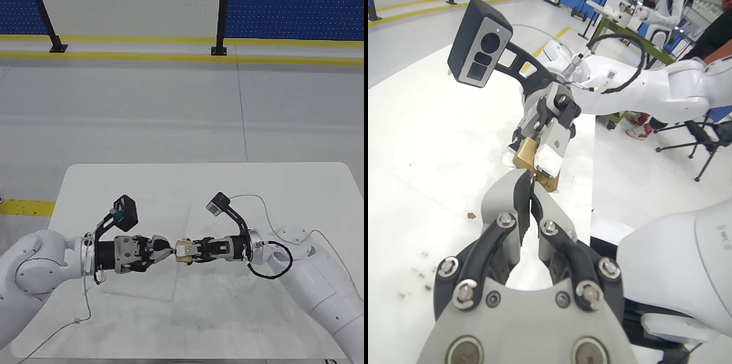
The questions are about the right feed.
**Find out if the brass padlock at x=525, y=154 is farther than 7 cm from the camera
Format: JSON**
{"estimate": true}

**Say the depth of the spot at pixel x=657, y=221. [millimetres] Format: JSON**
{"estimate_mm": 374}

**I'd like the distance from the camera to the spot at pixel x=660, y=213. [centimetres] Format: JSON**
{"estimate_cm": 158.3}

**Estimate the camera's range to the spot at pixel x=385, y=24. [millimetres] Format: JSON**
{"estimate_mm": 1339}

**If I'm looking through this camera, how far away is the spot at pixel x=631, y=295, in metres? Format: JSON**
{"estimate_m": 0.348}

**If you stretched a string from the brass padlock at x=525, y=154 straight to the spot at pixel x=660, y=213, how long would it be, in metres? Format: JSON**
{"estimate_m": 1.809}

